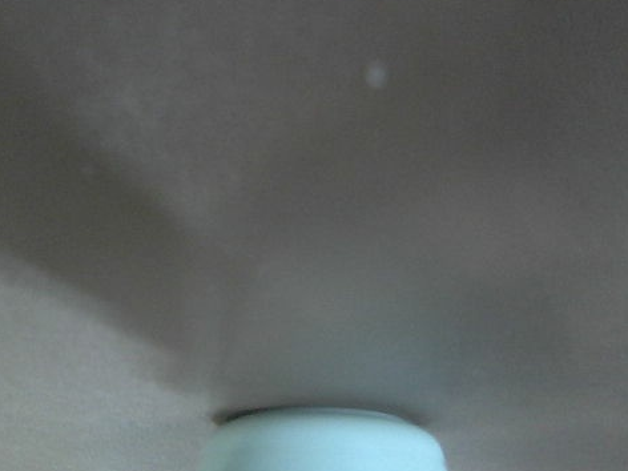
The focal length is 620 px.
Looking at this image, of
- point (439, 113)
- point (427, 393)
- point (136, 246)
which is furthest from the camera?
point (427, 393)

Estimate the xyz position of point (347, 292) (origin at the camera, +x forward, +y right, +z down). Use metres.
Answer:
(0.081, 0.004, 0.007)

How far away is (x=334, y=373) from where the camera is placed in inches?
4.47

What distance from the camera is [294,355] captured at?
10.5 centimetres

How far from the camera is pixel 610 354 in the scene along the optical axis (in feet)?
0.332

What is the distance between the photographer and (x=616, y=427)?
0.148m

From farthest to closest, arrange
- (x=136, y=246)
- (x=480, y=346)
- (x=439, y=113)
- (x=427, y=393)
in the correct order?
(x=427, y=393) > (x=480, y=346) > (x=136, y=246) > (x=439, y=113)

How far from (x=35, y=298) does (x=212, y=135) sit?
1.87 inches

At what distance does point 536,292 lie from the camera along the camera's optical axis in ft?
0.263

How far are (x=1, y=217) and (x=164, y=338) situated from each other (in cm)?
3.9

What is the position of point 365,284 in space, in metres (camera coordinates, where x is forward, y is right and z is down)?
(0.079, 0.006, 0.006)

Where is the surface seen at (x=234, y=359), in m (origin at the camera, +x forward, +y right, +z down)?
(0.108, -0.014, 0.022)

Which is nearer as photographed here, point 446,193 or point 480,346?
point 446,193

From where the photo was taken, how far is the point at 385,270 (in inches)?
2.97

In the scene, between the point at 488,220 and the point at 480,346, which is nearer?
the point at 488,220

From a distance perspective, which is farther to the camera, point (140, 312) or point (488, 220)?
point (140, 312)

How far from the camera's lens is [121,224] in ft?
0.218

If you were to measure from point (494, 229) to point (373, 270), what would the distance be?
16 mm

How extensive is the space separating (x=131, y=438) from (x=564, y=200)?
5.80 inches

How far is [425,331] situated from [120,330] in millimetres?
47

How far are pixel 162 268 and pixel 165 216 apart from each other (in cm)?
1.3

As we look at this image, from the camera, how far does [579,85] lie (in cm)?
4.7

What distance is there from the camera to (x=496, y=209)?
0.063 metres
